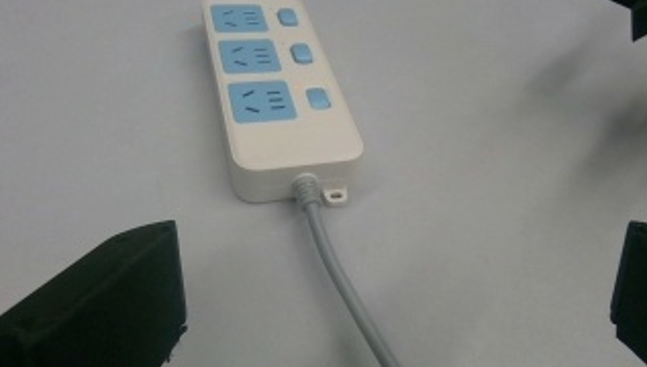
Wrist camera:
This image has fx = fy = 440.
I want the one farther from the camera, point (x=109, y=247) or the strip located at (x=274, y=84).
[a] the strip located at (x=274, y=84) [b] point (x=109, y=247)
a
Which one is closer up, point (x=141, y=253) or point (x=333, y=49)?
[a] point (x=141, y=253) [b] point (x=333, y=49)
a
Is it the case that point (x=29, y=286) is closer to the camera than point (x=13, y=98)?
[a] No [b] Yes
b
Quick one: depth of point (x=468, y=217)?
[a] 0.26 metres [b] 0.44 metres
a
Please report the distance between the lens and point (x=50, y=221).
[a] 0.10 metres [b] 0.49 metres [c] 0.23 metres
c
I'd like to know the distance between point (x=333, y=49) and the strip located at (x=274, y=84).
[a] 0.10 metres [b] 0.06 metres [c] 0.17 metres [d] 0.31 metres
a
